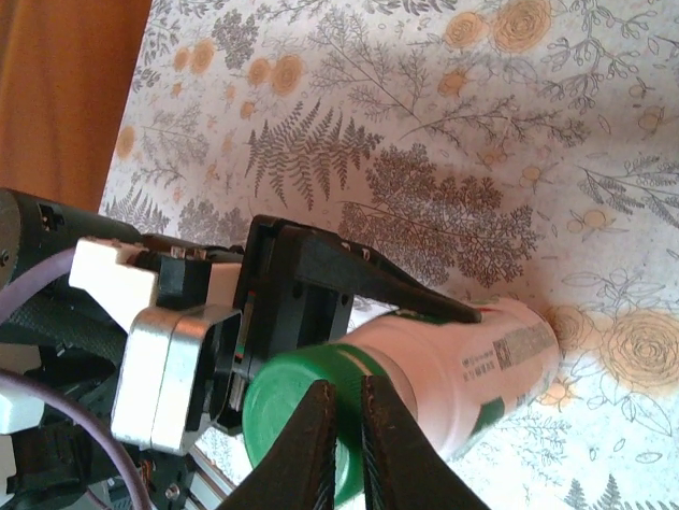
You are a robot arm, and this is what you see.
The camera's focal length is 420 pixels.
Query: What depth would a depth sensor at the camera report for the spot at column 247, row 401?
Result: 0.112 meters.
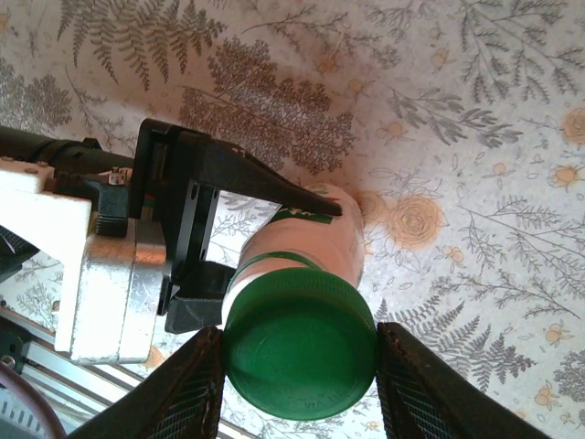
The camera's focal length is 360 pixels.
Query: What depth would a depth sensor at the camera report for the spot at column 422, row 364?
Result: 0.067 meters.
